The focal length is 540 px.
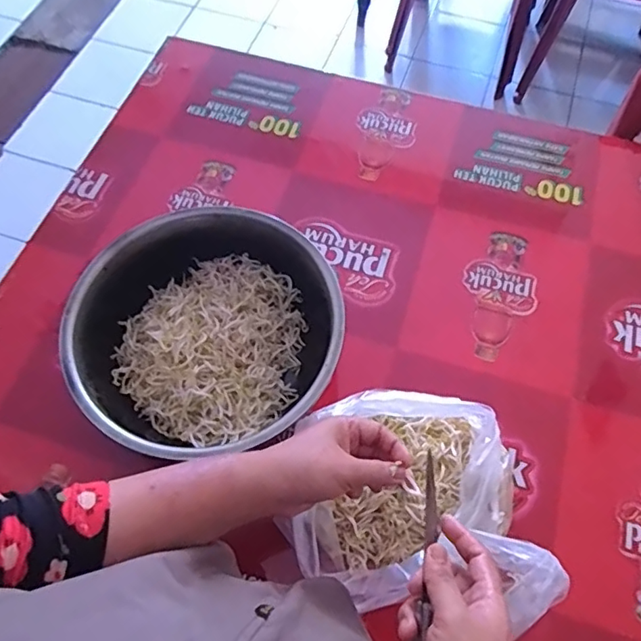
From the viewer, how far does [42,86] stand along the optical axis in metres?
1.957

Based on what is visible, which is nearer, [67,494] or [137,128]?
[67,494]

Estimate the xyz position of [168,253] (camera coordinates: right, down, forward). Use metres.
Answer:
(-0.187, -0.082, 0.665)

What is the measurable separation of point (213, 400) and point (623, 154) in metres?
0.709

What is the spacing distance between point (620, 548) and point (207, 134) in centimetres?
77.0

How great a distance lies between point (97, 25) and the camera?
80.62 inches

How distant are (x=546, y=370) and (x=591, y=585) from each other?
0.782 ft

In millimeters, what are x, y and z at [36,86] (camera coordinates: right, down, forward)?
(-1032, -852, 1971)

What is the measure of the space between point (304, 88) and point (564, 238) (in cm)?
47.0

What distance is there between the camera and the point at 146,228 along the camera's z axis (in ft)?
2.076

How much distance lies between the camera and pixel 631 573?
56.9 centimetres

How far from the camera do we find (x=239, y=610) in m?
0.341

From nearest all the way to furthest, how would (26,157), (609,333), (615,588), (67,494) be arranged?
1. (67,494)
2. (615,588)
3. (609,333)
4. (26,157)

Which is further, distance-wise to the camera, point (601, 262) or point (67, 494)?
point (601, 262)

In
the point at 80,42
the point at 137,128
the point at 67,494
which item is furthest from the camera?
the point at 80,42

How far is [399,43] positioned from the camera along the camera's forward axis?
1.917 m

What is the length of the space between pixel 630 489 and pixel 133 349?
59.1 centimetres

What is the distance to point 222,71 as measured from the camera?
88.9cm

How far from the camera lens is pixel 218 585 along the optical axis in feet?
1.220

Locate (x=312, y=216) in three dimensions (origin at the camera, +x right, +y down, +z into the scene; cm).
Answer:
(-1.2, -15.1, 78.2)

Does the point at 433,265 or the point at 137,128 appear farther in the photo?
the point at 137,128

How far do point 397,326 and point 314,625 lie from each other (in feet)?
1.331

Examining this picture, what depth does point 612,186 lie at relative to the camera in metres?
0.798
